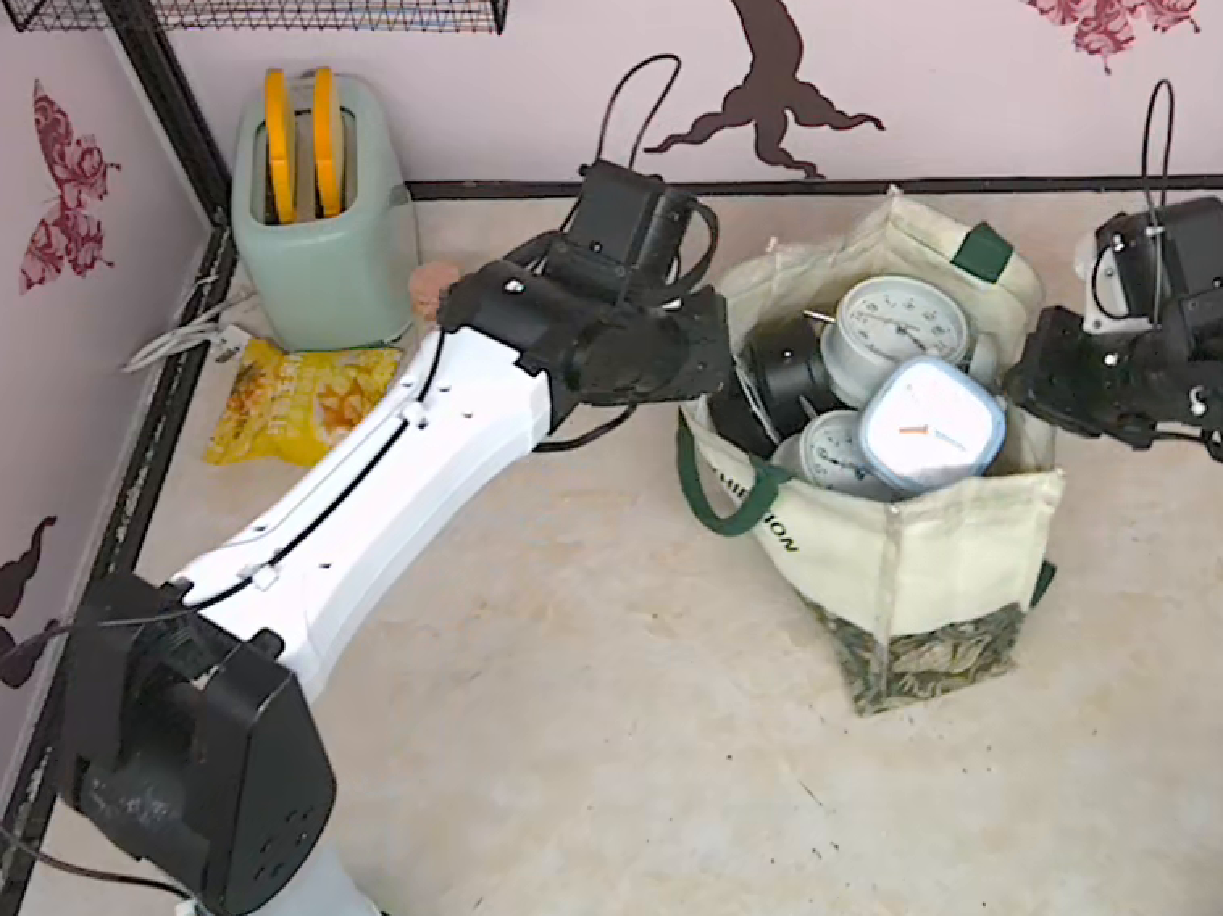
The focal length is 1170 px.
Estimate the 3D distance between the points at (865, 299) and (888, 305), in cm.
1.9
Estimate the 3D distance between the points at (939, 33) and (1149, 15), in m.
0.205
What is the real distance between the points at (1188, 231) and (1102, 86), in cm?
61.8
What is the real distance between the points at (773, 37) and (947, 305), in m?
0.380
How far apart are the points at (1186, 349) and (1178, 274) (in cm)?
4.3
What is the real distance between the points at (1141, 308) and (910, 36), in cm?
56.5
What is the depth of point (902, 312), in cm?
92.5
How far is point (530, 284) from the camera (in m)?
0.594
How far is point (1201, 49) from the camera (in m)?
1.171
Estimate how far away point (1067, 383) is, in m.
0.741
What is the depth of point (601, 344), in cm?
59.3
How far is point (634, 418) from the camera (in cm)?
72.4
